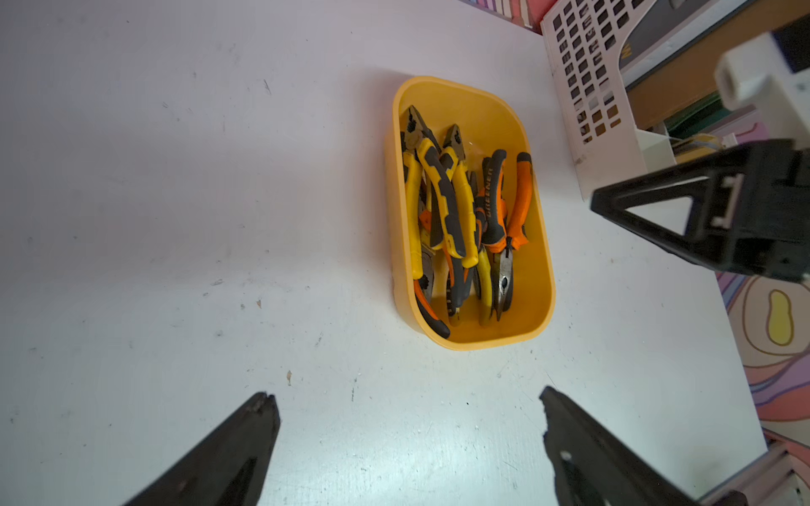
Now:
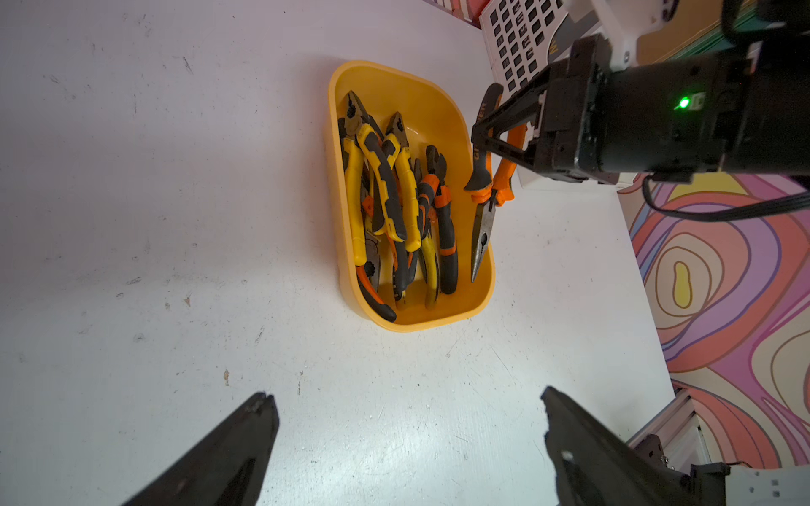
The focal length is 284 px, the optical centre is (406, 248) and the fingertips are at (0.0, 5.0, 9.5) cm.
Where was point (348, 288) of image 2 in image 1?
[404, 301]
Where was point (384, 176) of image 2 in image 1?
[444, 191]
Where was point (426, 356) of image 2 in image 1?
[476, 374]
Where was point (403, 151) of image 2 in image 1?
[460, 164]
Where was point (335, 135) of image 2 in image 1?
[397, 148]
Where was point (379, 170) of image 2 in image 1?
[439, 184]
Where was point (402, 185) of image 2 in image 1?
[458, 199]
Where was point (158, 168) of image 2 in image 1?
[240, 180]
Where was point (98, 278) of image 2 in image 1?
[189, 278]
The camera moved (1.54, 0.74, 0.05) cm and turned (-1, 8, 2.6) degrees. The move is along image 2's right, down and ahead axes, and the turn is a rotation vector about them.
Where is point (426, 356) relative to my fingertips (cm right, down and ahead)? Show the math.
In image 1: (476, 374)
Lens distortion: small
Corrected for the turn = (476, 374) rotated by (1, -8, -2.6) degrees = (440, 363)
Parallax in x = 440 − 426 = 14 px
Pixels from centre = 440 − 406 = 34 px
Depth = (focal length × move right − pixels from centre × move ahead) / parallax = (284 × 1.54 − 34 × 0.05) / 14 = (437.36 − 1.7) / 14 = 435.66 / 14 = 31.1 cm
Right of the camera ≈ 2.2 cm
Down from the camera ≈ 11.0 cm
Offset = (right, down, depth) − fingertips = (2.2, 11.0, 31.1) − (0.0, 5.0, 9.5) = (2.2, 6.0, 21.6) cm
Would closing now pinch that exact spot? no
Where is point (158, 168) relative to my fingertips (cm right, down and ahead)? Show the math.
In image 1: (240, 180)
Lens distortion: small
Corrected for the turn = (240, 180) rotated by (1, -8, -2.6) degrees = (177, 177)
Parallax in x = 177 − 158 = 19 px
Pixels from centre = 177 − 406 = -229 px
Depth = (focal length × move right − pixels from centre × move ahead) / parallax = (284 × 1.54 − (-229) × 0.05) / 19 = (437.36 − (-11.45)) / 19 = 448.81 / 19 = 23.6 cm
Right of the camera ≈ -20.7 cm
Down from the camera ≈ -6.3 cm
Offset = (right, down, depth) − fingertips = (-20.7, -6.3, 23.6) − (0.0, 5.0, 9.5) = (-20.7, -11.3, 14.1) cm
Would closing now pinch that exact spot? no
